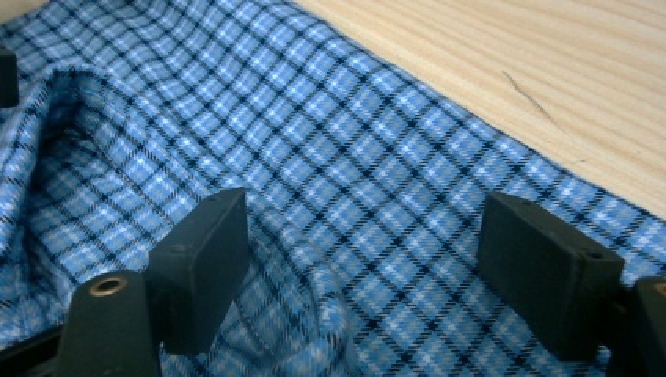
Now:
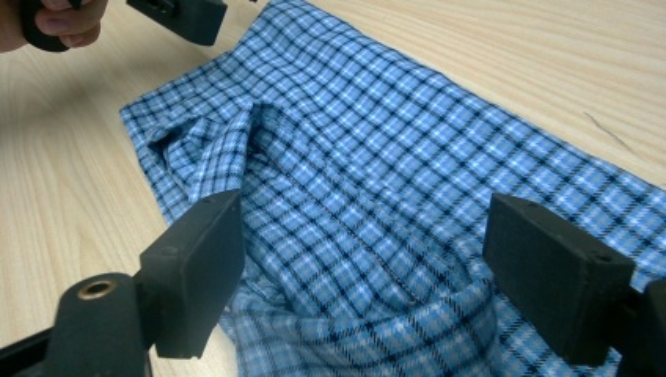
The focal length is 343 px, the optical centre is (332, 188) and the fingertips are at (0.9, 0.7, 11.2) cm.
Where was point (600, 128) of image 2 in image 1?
[519, 90]
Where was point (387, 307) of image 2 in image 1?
[236, 352]
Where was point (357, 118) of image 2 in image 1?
[220, 87]
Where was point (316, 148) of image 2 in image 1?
[157, 133]
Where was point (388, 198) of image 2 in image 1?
[251, 206]
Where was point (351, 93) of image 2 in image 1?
[213, 52]
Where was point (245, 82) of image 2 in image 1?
[78, 39]
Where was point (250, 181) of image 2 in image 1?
[65, 181]
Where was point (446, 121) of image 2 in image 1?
[326, 89]
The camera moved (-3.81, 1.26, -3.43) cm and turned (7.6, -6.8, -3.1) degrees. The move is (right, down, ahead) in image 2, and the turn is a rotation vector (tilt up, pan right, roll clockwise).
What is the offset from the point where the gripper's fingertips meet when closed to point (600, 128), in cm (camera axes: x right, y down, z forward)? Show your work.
In image 1: (519, 90)
Lens distortion: small, but there's too little parallax to triangulate reliably
Depth by eye ≈ 16.7 cm
Right of the camera ≈ 13.2 cm
Down from the camera ≈ -3.0 cm
From the fingertips = (right, down, depth) − fingertips = (13.2, -3.0, 16.7) − (0.9, 0.7, 11.2) = (12.3, -3.7, 5.5) cm
Is that point where the fingertips would close? no
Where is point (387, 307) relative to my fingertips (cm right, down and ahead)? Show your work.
In image 1: (236, 352)
Lens distortion: small
Without the rotation = (236, 352) rotated by (-7.6, 6.8, 3.1) degrees = (263, 401)
Disparity in x = 263 − 387 = -124 px
Pixels from centre = 263 − 332 = -69 px
Depth = (focal length × move right − pixels from centre × move ahead) / disparity = (343 × (-3.81) − (-69) × (-3.43)) / (-124) = (-1306.83 − 236.67) / (-124) = -1543.5 / (-124) = 12.4 cm
Right of the camera = (x − centre x) × depth / focal length = (387 − 332) × 12.4 / 343 = 2.0 cm
Down from the camera = (y − centre y) × depth / focal length = (307 − 188) × 12.4 / 343 = 4.3 cm
From the fingertips = (right, down, depth) − fingertips = (2.0, 4.3, 12.4) − (0.9, 0.7, 11.2) = (1.1, 3.6, 1.2) cm
Is that point where the fingertips would close? no
